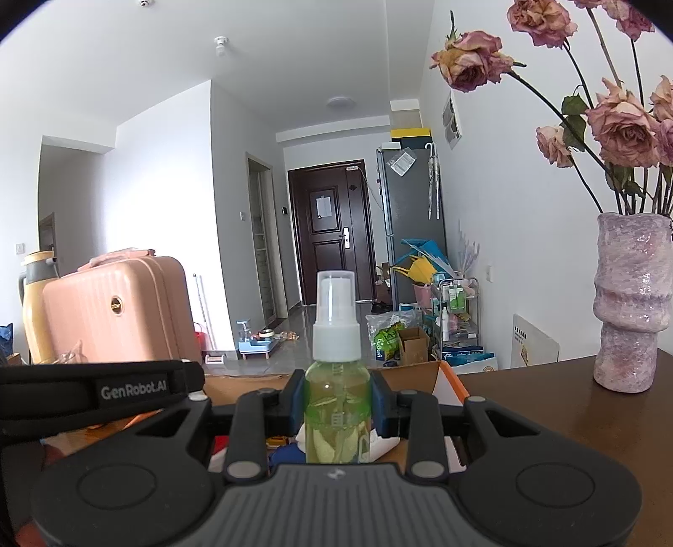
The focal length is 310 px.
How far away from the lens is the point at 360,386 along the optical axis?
123 millimetres

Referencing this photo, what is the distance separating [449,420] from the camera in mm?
89

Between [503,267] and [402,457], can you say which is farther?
[503,267]

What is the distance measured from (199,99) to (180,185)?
887 mm

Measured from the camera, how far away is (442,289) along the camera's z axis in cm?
180.8

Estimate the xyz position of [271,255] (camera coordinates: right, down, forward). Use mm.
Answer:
(-844, -630, 3927)

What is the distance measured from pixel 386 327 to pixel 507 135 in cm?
183.0

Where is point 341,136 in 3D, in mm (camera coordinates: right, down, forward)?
(57, -2471, 4138)

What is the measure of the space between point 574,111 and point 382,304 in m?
3.87

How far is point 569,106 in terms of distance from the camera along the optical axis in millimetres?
204

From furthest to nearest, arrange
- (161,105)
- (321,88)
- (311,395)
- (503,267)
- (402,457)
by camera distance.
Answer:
(321,88)
(161,105)
(503,267)
(402,457)
(311,395)

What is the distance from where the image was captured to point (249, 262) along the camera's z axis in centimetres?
323.5

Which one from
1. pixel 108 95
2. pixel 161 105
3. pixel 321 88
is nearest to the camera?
pixel 108 95

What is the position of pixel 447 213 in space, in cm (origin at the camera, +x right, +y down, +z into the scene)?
(95.8, -78.9, 253.9)

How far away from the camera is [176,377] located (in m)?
0.11

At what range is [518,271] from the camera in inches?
46.62

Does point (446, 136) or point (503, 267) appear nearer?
point (503, 267)

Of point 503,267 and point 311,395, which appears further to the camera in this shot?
point 503,267

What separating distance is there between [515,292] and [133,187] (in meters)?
3.41

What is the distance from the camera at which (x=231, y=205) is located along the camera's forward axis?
112.29 inches

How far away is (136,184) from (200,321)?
1.61 m

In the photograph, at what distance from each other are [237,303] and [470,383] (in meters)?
2.77

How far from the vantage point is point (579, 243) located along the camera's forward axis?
2.289ft
